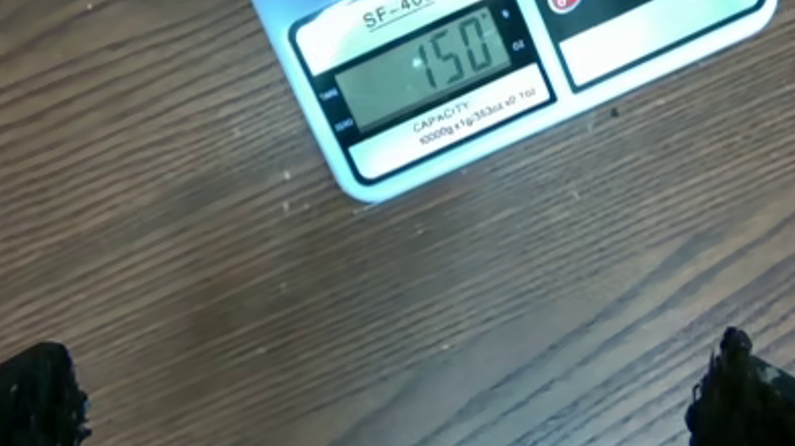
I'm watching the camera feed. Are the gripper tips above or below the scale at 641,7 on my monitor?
Below

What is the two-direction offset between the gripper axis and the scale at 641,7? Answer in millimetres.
Right 75 mm; up 22 mm

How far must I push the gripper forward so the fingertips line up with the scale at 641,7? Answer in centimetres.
Around 13.4 cm

